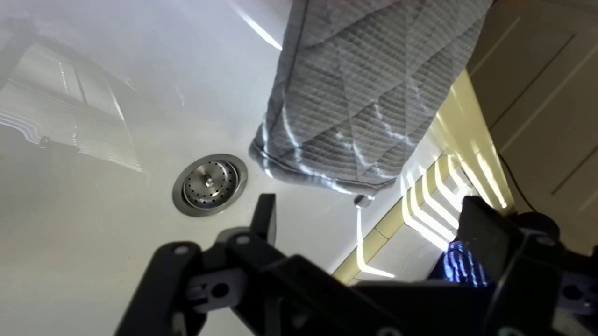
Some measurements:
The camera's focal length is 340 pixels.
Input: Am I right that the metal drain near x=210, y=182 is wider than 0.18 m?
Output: No
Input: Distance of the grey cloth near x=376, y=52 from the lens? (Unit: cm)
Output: The distance between the lens and the grey cloth near x=376, y=52 is 18.7 cm.
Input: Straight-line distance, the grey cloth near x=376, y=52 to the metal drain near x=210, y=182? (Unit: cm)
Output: The grey cloth near x=376, y=52 and the metal drain near x=210, y=182 sit about 35.8 cm from each other.
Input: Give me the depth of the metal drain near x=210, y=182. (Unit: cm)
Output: Looking through the camera, the metal drain near x=210, y=182 is about 49.1 cm away.
